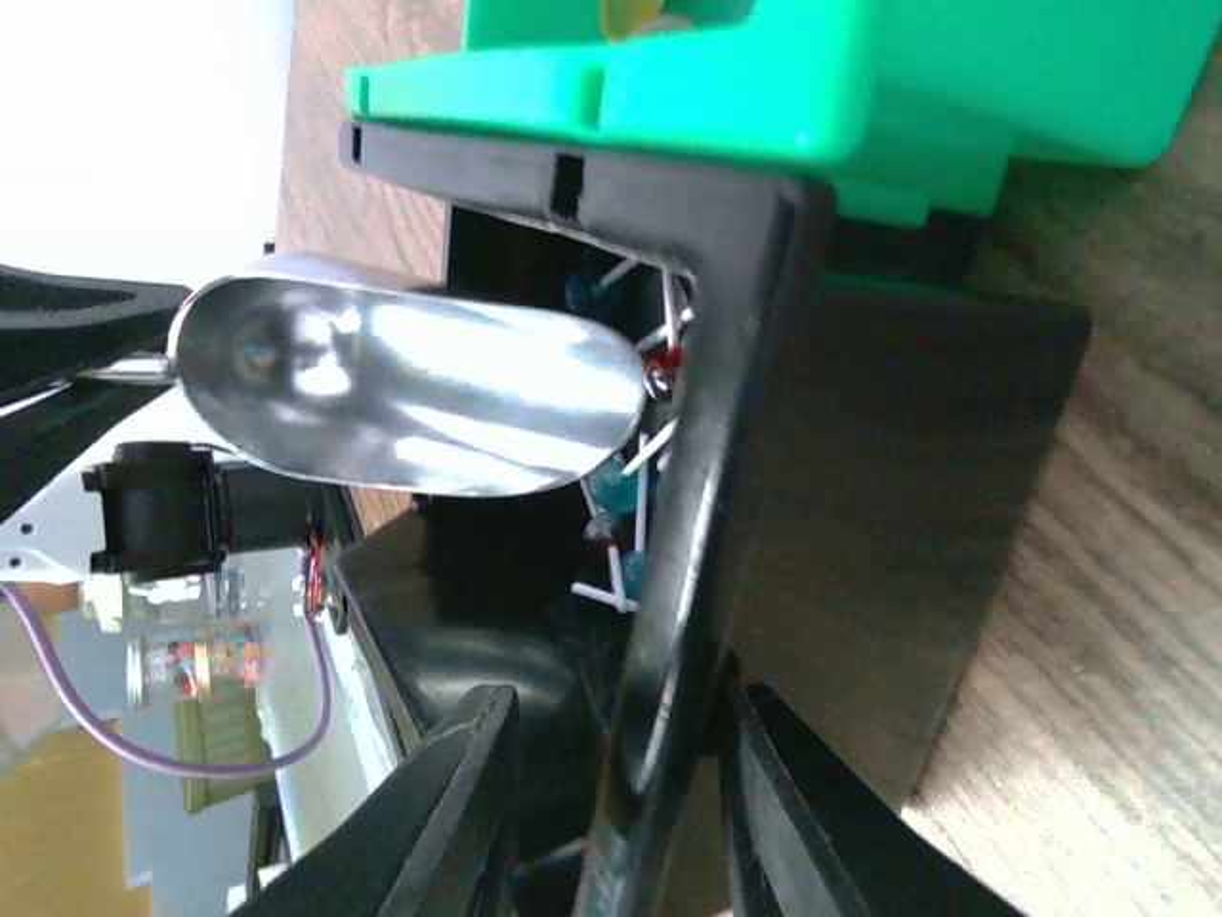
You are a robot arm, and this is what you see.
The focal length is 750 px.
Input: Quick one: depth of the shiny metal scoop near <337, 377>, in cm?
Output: About 19 centimetres.
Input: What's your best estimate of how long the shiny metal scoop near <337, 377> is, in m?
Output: About 0.11 metres.
